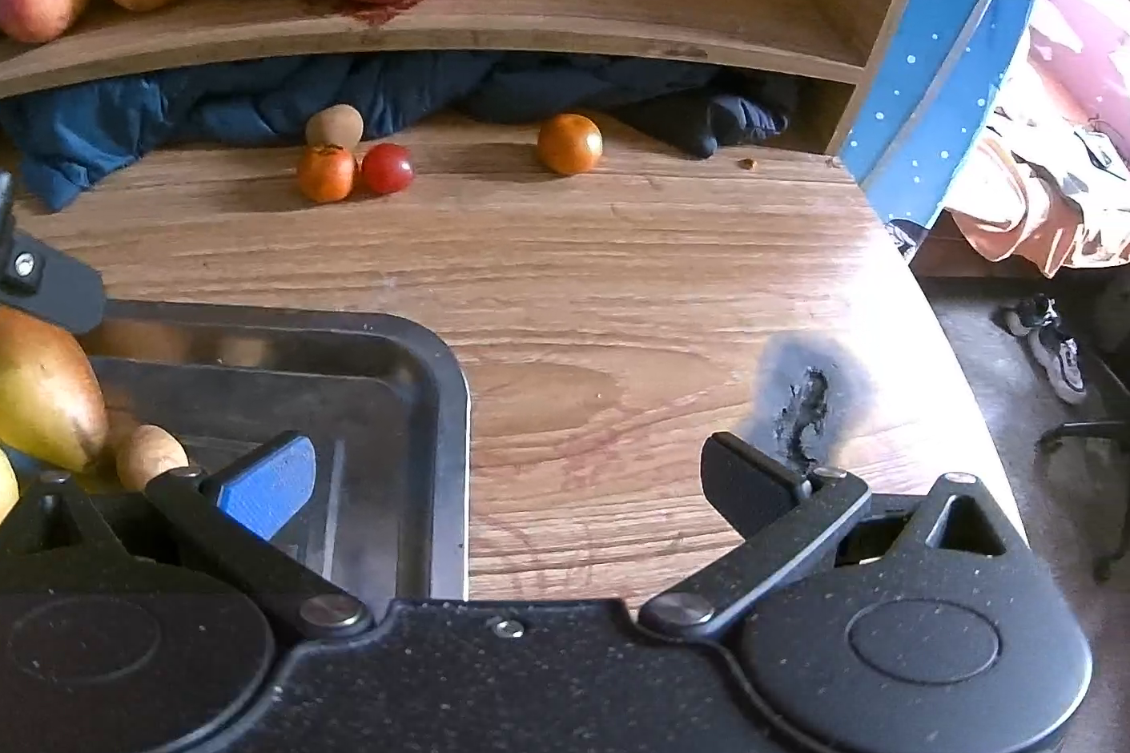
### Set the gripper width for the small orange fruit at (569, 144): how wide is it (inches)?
Around 1.3 in across.

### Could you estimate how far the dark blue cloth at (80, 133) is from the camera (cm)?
Around 26.1 cm.

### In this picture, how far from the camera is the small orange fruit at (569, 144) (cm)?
About 28.8 cm from the camera.

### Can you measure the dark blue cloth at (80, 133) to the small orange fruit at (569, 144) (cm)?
Roughly 26.9 cm.

